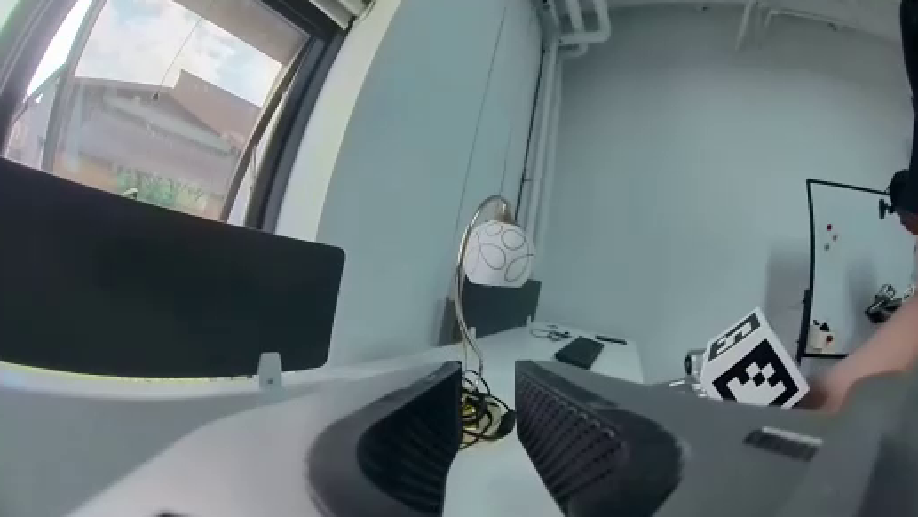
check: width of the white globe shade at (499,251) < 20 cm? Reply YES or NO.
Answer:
YES.
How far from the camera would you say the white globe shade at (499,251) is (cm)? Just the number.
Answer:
43.3
